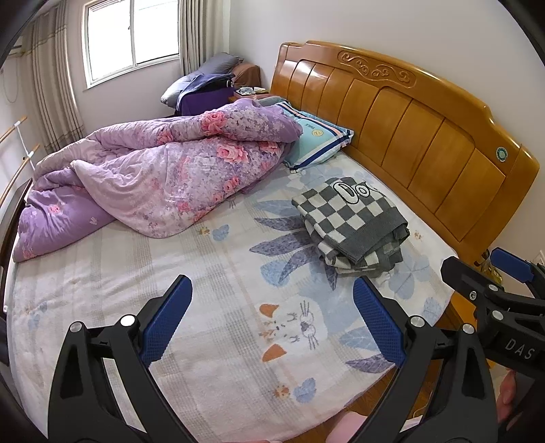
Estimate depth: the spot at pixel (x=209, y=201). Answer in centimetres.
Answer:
70.8
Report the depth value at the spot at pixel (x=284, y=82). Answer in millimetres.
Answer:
1321
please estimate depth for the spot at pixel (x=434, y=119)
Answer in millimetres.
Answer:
591
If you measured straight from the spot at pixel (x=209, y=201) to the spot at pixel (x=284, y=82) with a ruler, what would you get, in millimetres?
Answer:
1180
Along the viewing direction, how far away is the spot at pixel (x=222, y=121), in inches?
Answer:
28.6
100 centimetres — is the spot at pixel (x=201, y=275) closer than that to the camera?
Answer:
Yes
